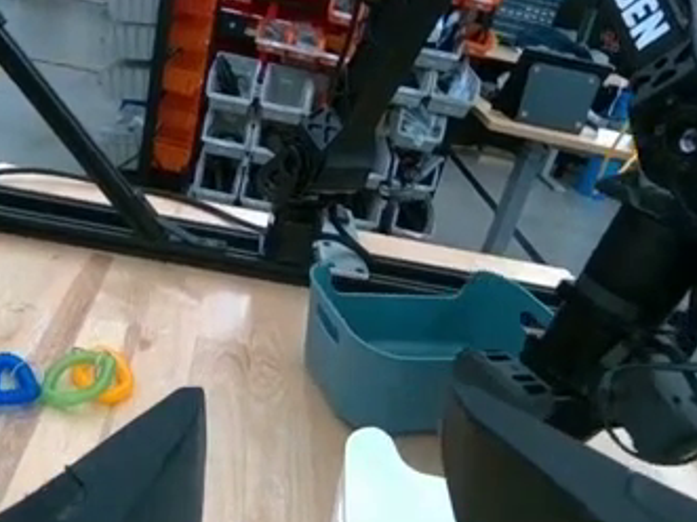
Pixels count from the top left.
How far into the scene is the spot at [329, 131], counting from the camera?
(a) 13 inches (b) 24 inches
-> b
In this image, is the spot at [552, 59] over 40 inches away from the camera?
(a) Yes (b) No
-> a
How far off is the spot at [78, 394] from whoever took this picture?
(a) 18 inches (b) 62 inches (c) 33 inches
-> a
